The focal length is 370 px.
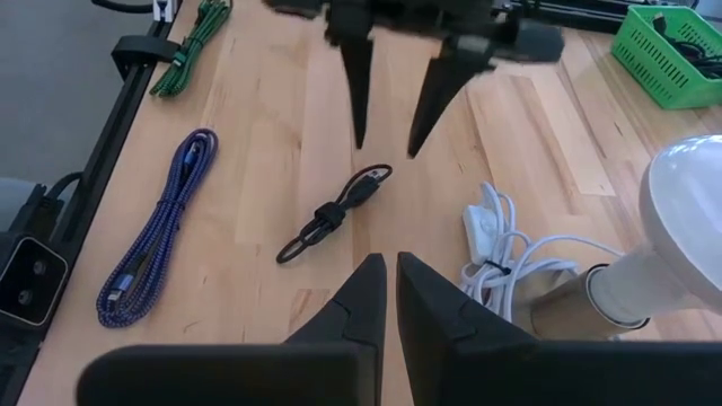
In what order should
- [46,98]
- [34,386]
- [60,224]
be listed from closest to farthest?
[34,386] < [60,224] < [46,98]

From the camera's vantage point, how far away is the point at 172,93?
0.339m

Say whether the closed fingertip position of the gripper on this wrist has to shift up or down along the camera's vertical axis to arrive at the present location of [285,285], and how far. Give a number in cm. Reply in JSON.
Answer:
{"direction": "down", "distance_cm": 4.0}

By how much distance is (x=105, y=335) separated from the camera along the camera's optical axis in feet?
0.755

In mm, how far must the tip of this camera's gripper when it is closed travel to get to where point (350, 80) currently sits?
157

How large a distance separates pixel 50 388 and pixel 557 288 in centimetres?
32.2

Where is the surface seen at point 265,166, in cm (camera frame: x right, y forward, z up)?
(-8.1, 32.1, 3.4)

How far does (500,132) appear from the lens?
393 millimetres

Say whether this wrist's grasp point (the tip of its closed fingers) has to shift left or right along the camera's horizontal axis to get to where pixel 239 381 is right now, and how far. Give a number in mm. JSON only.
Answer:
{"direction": "left", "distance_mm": 22}

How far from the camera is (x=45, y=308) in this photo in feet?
0.721

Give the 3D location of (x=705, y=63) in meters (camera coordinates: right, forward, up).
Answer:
(0.438, 0.458, 0.179)

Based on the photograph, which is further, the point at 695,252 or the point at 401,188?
the point at 401,188

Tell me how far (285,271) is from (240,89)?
20.0 cm

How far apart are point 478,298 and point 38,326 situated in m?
0.272

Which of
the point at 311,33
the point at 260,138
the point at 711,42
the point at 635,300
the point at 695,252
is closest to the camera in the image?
the point at 695,252

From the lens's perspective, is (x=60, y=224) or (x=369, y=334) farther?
(x=60, y=224)

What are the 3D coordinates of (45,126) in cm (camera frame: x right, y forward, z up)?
(-108.4, 125.6, 27.3)

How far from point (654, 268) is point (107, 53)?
1.885m

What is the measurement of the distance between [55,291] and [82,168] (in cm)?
10.9

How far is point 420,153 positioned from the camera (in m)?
0.357

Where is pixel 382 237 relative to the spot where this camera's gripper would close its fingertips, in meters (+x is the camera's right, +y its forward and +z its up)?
(0.010, 0.192, -0.008)

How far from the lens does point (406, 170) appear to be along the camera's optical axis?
0.343m

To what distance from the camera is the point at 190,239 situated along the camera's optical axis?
27.3cm

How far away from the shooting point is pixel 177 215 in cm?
27.1

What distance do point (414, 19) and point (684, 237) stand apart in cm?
17.4

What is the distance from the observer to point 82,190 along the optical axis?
0.281 m

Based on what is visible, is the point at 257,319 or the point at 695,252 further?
the point at 257,319
